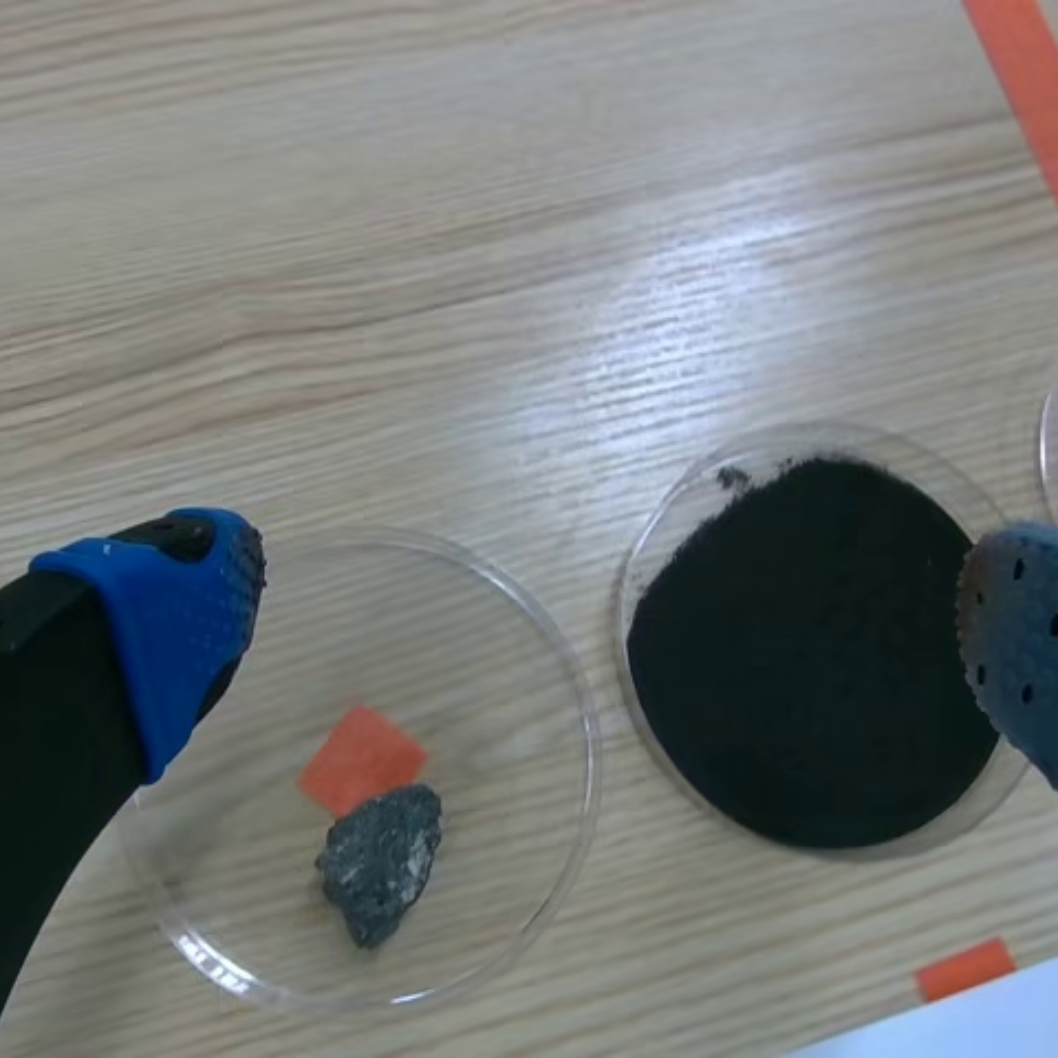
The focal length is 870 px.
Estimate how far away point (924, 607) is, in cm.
18.5
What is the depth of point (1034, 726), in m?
0.096
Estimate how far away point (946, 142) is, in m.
0.222
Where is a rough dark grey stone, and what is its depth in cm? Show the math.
Position in the image: (380, 849)
Endpoints: (331, 901), (440, 826)
Size in the image = √((440 − 331)² + (901 − 826)²) = 132 px
Actual size ≈ 2.5 cm
Distance = focal length × actual size ÷ size in the image = 870 × 2.5 ÷ 132 = 16.5 cm
